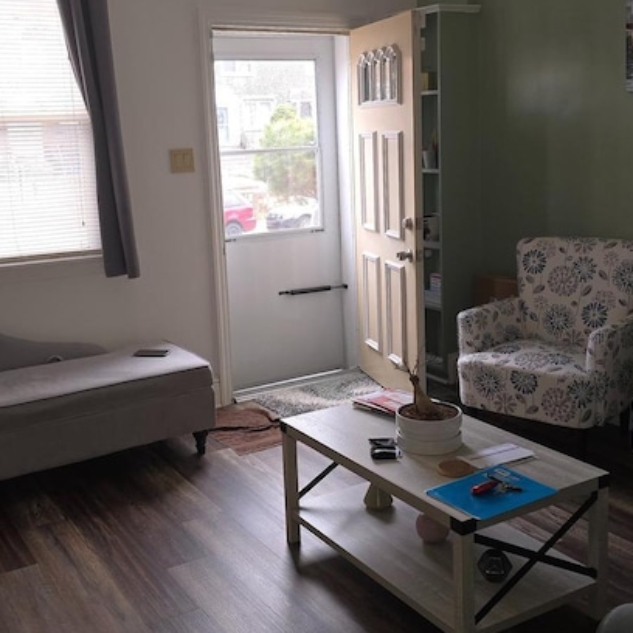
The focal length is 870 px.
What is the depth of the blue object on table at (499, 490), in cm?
243.0
